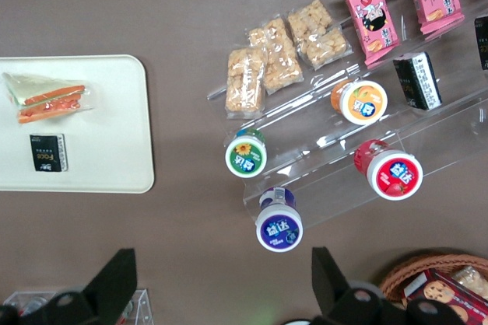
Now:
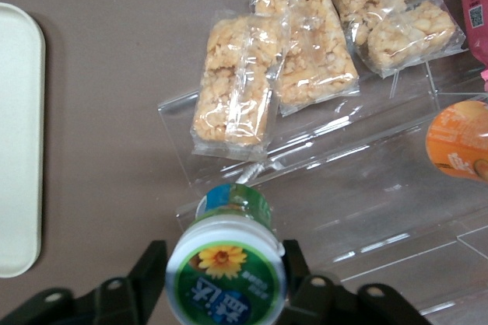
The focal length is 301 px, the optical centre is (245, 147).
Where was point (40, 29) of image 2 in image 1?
[142, 64]
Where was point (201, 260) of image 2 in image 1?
[236, 149]
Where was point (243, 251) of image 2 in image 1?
[250, 145]
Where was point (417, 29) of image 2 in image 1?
[328, 45]
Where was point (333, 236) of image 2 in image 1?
[307, 155]
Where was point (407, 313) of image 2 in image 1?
on the gripper
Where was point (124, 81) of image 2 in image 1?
[187, 85]
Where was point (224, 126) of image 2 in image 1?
[240, 103]
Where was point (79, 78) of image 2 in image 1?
[163, 87]
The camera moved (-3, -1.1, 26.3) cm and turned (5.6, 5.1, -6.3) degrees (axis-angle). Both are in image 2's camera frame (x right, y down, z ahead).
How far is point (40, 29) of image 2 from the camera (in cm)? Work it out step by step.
In image 1: (142, 64)
Lens distortion: small
Without the rotation = (142, 64) rotated by (-5.6, -5.1, 6.3) degrees = (122, 80)
Parallax in x = 122 - 40 = 82 px
Pixels from centre = 122 - 245 = -123 px
Depth = (focal length * move right - pixels from centre * move ahead) / parallax = (301 * (-3) - (-123) * 26.3) / 82 = (-903 - (-3234.9)) / 82 = 2331.9 / 82 = 28.4 cm
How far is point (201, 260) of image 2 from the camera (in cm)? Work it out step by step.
In image 1: (236, 149)
Lens distortion: small
Without the rotation = (236, 149) rotated by (-5.6, -5.1, 6.3) degrees = (207, 176)
Parallax in y = 176 - 260 = -84 px
Pixels from centre = 176 - 147 = 29 px
Depth = (focal length * move down - pixels from centre * move ahead) / parallax = (301 * (-1.1) - 29 * 26.3) / (-84) = (-331.1 - 762.7) / (-84) = -1093.8 / (-84) = 13.0 cm
